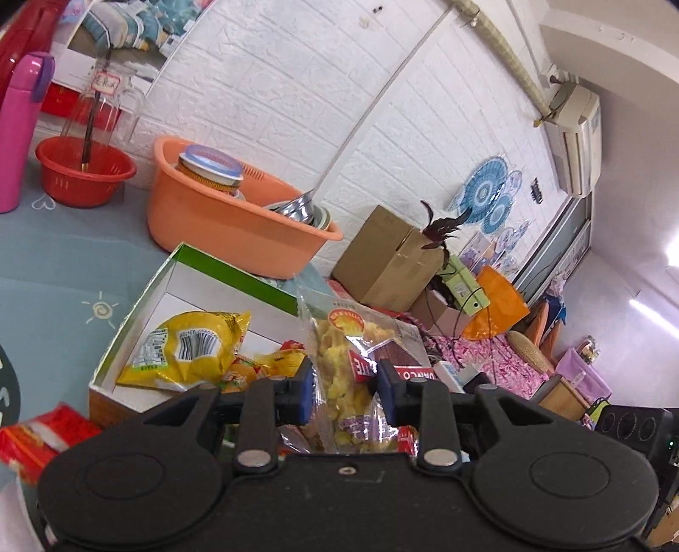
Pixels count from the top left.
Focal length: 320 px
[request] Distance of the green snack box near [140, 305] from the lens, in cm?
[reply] About 20.6 cm.
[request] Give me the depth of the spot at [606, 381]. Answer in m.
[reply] 2.429 m.
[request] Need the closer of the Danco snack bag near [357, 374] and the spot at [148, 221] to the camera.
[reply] The Danco snack bag near [357, 374] is closest.
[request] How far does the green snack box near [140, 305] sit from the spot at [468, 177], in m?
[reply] I get 1.072 m.
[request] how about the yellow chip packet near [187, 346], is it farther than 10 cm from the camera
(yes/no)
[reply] yes
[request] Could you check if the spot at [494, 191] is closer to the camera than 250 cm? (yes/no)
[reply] yes
